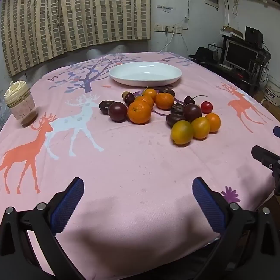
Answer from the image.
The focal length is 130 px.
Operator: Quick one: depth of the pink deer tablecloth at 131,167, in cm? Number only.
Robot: 18.8
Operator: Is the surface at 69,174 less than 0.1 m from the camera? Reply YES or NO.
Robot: NO
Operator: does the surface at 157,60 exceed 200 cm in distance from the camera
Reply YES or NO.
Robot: NO
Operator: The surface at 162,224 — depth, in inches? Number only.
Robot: 4.9
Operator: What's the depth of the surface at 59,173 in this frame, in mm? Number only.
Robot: 180
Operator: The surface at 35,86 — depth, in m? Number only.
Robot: 0.480
